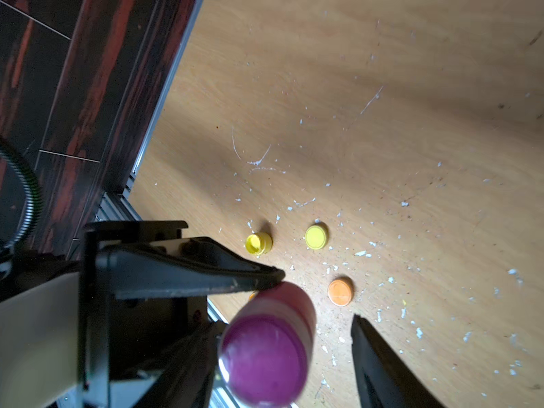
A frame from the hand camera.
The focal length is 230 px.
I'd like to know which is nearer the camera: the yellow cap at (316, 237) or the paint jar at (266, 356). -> the paint jar
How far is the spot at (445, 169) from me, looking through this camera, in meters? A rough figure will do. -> 0.26 m
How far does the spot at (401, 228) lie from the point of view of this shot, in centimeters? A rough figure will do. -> 28 cm
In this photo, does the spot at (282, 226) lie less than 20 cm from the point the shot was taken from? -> nope
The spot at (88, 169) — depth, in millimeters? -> 599 mm
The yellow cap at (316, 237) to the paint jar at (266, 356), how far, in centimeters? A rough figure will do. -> 26 cm
